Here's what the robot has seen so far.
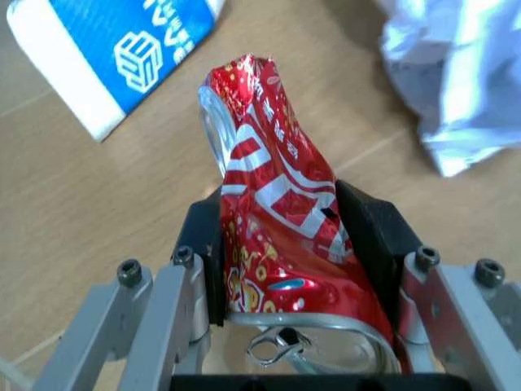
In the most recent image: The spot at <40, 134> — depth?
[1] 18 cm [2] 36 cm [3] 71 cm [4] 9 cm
[1]
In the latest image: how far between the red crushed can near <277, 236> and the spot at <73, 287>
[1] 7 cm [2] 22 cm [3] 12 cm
[3]
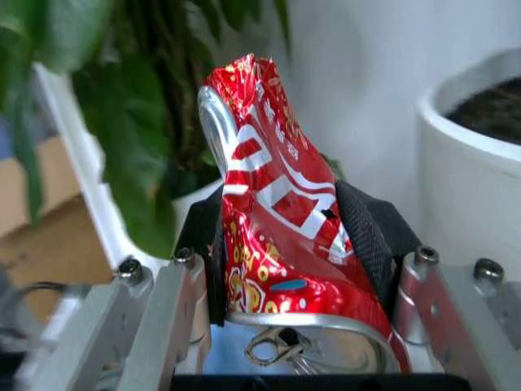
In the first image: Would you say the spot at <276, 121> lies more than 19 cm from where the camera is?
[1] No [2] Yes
[1]
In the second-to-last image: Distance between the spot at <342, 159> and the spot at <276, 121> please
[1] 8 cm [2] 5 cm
[2]
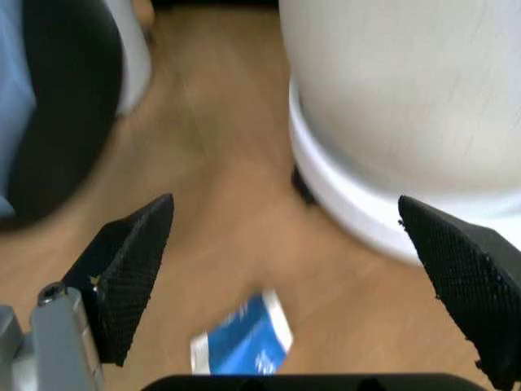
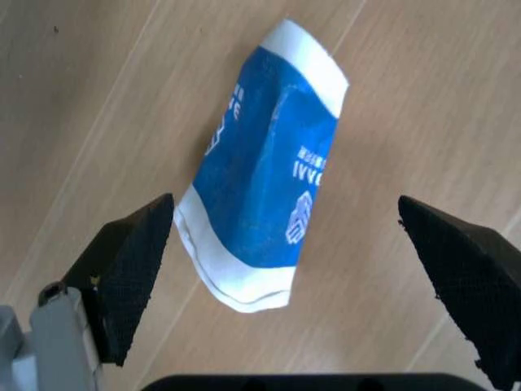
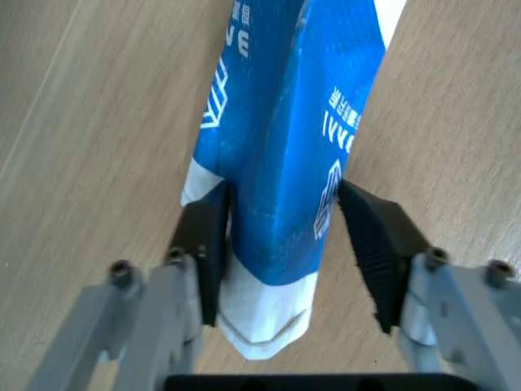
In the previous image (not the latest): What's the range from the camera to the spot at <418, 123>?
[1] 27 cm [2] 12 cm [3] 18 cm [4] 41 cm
[3]
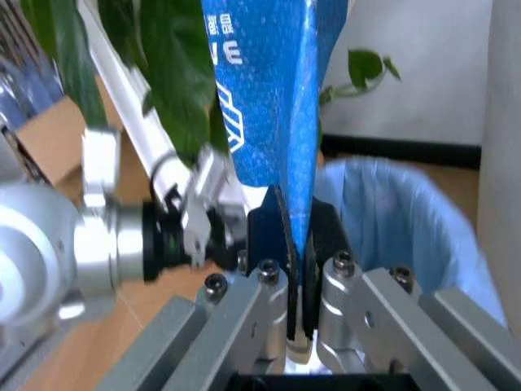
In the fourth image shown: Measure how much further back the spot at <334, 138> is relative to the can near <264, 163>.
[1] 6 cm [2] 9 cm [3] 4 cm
[3]
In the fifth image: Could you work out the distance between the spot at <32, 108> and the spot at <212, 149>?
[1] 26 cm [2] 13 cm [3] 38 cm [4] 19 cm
[2]
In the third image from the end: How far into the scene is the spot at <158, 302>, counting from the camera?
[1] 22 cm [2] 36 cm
[1]
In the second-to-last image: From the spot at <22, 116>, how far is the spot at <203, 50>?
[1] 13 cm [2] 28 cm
[1]
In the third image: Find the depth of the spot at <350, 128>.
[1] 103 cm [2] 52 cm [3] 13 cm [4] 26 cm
[4]
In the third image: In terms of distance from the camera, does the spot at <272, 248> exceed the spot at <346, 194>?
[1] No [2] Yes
[2]
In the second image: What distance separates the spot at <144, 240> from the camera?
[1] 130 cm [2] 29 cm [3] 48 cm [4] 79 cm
[3]
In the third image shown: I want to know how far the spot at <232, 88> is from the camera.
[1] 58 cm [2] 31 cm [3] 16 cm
[1]
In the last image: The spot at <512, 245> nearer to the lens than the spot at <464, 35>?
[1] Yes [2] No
[1]
